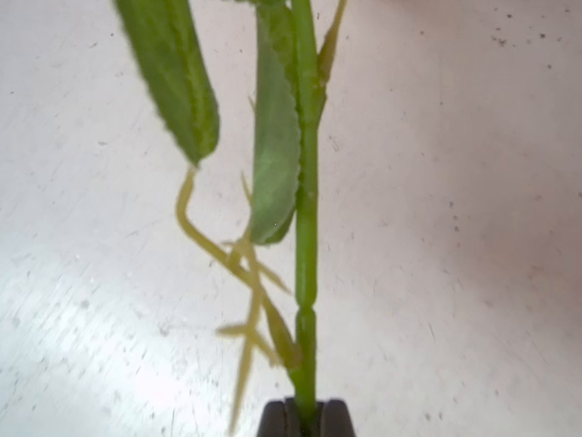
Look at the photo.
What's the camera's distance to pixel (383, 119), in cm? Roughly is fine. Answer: Close to 20 centimetres.
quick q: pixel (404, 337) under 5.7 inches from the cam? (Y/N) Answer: N
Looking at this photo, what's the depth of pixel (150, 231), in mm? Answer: Close to 205 millimetres.
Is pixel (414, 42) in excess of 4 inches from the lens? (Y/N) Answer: Y
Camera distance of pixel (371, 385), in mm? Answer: Around 206 millimetres.
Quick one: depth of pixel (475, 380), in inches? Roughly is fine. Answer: The camera is 8 inches from pixel (475, 380).
